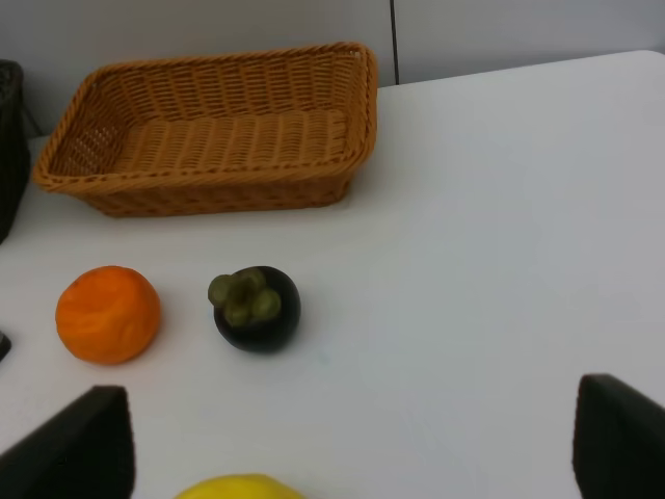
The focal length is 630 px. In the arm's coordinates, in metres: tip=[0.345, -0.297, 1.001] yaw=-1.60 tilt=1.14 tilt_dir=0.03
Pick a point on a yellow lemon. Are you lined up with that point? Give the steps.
Yellow lemon: at (241, 482)
Going straight down, the gripper lands: below the image
Error right in the image ≈ -0.071 m
Error up in the image ≈ 0.081 m
Image right, in the arm's axes = (cos(yaw), sin(yaw)) = (cos(-1.60), sin(-1.60)) = (-0.029, -1.000)
Image up, in the arm's axes = (-sin(yaw), cos(yaw)) = (1.000, -0.029)
Move = error right × image right + error up × image up = -0.071 × (-0.029, -1.000) + 0.081 × (1.000, -0.029) = (0.083, 0.069) m
New position = tip + move = (0.345, -0.297) + (0.083, 0.069) = (0.428, -0.228) m
Length of the move = √(0.083² + 0.069²) = 0.108 m
Lined up (within 0.02 m)? 0.108 ≥ 0.02, so no
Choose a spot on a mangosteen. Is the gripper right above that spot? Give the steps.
Mangosteen: at (255, 300)
Going straight down, the gripper lands: below the image
Error right in the image ≈ -0.072 m
Error up in the image ≈ 0.202 m
Image right, in the arm's axes = (cos(yaw), sin(yaw)) = (cos(-1.60), sin(-1.60)) = (-0.029, -1.000)
Image up, in the arm's axes = (-sin(yaw), cos(yaw)) = (1.000, -0.029)
Move = error right × image right + error up × image up = -0.072 × (-0.029, -1.000) + 0.202 × (1.000, -0.029) = (0.204, 0.066) m
New position = tip + move = (0.345, -0.297) + (0.204, 0.066) = (0.549, -0.231) m
Length of the move = √(0.204² + 0.066²) = 0.214 m
Lined up (within 0.02 m)? 0.214 ≥ 0.02, so no
